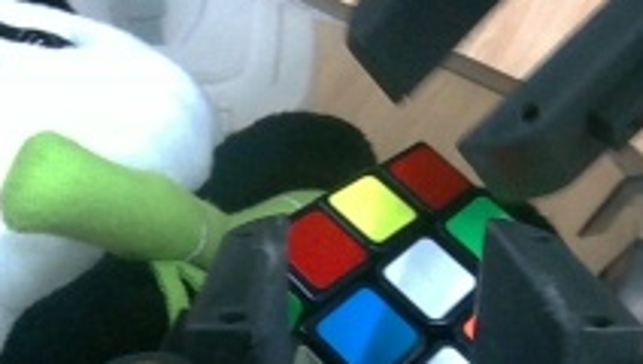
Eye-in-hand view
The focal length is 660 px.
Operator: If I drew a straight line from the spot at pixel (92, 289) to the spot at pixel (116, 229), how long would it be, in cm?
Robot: around 2.1 cm
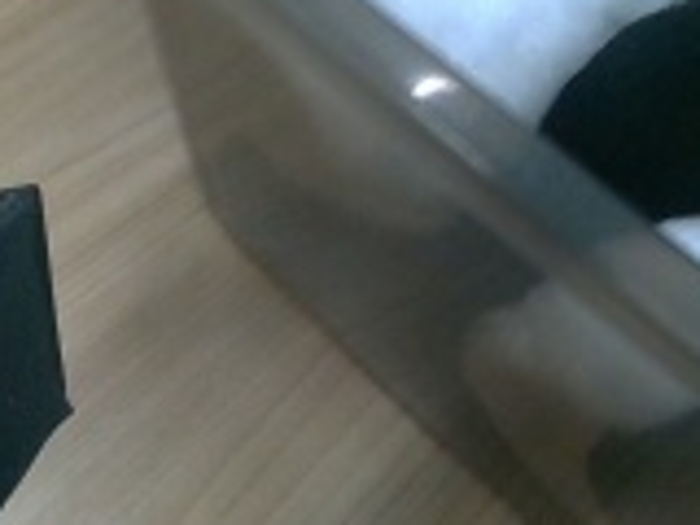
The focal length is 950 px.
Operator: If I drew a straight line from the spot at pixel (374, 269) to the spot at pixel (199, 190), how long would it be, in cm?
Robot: around 9.1 cm
